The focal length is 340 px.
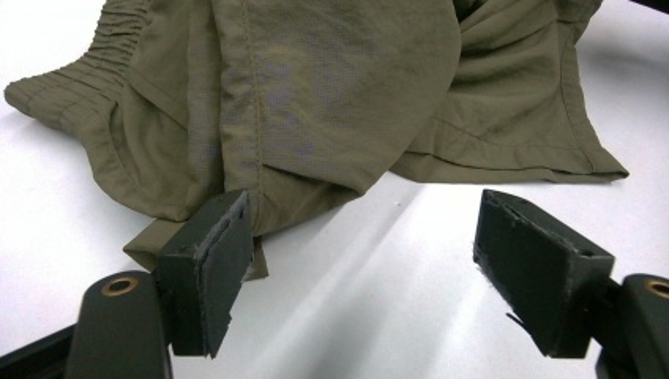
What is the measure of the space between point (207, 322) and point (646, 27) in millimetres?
469

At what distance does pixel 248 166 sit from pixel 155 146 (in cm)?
7.9

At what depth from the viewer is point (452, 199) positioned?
185 mm

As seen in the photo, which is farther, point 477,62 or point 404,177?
point 477,62

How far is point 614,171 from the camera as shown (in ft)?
0.687

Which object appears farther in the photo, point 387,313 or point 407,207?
point 407,207

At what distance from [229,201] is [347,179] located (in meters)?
0.072

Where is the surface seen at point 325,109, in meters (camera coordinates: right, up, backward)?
(-0.004, 0.034, -0.146)

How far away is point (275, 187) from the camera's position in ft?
0.435

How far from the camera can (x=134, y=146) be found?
0.556 ft

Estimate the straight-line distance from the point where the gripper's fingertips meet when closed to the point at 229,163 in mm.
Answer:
50

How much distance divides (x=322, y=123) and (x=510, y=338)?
12.2cm

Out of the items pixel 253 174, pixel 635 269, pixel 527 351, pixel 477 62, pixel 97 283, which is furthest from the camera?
pixel 477 62

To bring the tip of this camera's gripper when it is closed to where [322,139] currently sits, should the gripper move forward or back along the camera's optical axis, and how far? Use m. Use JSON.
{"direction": "forward", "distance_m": 0.032}

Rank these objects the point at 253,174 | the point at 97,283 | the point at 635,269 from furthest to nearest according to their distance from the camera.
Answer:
1. the point at 635,269
2. the point at 253,174
3. the point at 97,283

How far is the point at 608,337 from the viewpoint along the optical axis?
6.1cm

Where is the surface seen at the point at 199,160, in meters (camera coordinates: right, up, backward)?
(-0.052, 0.011, -0.131)

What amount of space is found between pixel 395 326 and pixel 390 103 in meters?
0.099

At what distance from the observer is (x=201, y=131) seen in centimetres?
13.8

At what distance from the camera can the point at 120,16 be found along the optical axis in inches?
8.34

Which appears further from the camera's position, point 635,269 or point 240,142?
point 635,269

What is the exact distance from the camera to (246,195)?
0.093 meters

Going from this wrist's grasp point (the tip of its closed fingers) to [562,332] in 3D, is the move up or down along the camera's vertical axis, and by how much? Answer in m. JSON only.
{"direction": "down", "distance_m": 0.020}

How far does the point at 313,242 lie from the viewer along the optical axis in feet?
0.525

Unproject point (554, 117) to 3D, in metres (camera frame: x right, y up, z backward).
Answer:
(0.150, 0.049, -0.231)

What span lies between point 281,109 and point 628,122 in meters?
0.260

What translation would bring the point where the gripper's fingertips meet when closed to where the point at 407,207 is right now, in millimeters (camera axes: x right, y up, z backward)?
(29, -2, -65)
